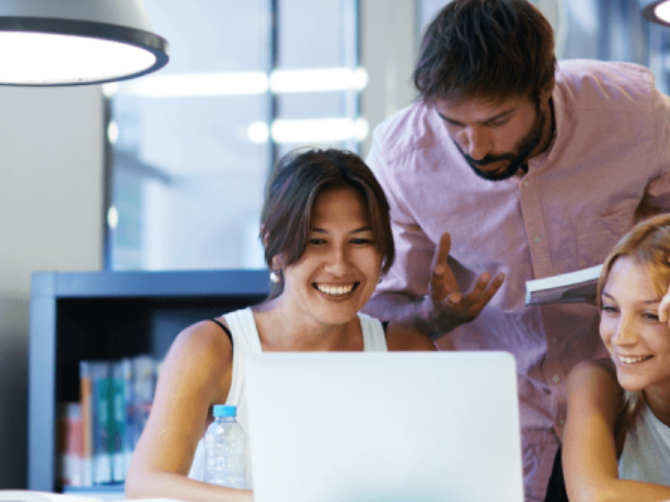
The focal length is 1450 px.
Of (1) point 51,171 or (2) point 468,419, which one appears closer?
(2) point 468,419

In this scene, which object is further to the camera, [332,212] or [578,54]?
[578,54]

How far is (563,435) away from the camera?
2.50 m

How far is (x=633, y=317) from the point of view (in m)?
2.17

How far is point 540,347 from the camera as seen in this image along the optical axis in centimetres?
254

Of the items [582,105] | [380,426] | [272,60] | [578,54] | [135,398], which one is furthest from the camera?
[578,54]

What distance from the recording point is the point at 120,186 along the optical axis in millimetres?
3887

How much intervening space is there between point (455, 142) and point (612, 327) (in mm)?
396

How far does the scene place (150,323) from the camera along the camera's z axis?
10.4ft

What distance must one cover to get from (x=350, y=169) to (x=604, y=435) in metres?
0.55

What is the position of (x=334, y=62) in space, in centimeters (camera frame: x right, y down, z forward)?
(0, -69, 536)

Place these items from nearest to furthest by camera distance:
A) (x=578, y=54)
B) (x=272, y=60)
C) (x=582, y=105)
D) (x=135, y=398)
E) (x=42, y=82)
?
(x=42, y=82) < (x=582, y=105) < (x=135, y=398) < (x=272, y=60) < (x=578, y=54)

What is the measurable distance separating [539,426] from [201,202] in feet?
9.36

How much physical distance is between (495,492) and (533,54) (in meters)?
0.83

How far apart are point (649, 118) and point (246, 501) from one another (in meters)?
1.06

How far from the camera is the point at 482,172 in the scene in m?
2.39

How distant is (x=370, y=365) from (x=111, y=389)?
156 cm

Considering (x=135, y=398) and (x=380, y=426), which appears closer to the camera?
(x=380, y=426)

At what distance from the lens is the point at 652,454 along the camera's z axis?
7.54 feet

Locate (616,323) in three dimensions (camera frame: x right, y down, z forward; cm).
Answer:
(41, 11, 219)

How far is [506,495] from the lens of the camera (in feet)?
5.06

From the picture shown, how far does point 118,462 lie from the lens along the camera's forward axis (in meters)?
2.96

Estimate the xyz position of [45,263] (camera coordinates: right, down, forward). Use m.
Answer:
(-0.67, 0.03, 3.31)
